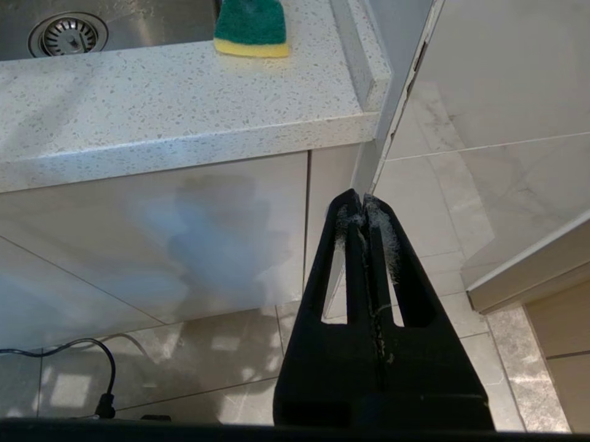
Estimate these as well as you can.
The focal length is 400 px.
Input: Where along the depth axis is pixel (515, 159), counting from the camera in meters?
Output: 0.374 m, roughly.
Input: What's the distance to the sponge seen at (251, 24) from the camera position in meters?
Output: It's about 0.317 m away.
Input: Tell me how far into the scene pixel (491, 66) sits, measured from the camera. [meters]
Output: That's 0.248 m.
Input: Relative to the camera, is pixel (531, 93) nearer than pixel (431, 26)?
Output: No.
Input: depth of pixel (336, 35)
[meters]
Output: Maybe 0.331 m.
